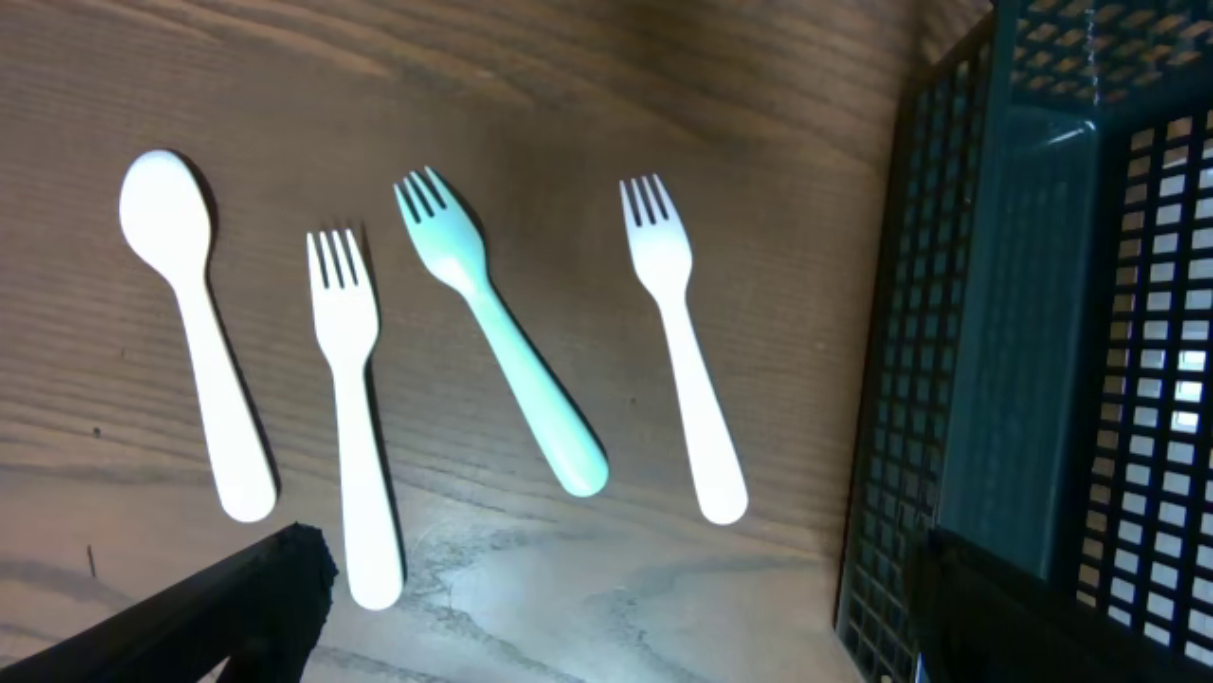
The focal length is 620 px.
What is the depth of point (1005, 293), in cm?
28.7
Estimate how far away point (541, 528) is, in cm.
27.3
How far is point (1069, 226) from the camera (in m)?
0.290
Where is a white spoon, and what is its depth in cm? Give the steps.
Position in the image: (162, 207)
Edges: (142, 156), (270, 511)
Size in the image = √((270 − 142)² + (511 − 156)²) = 377 px
Real size ≈ 15.8 cm
Depth = focal length × real size ÷ size in the image = 620 × 15.8 ÷ 377 = 26.0 cm
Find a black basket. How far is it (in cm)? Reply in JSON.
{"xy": [1033, 444], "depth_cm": 28.9}
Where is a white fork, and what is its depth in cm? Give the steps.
Position in the image: (343, 312)
Edges: (334, 232), (384, 608)
Size in the image = √((384 − 334)² + (608 − 232)²) = 379 px
Real size ≈ 16.3 cm
Depth = focal length × real size ÷ size in the image = 620 × 16.3 ÷ 379 = 26.7 cm
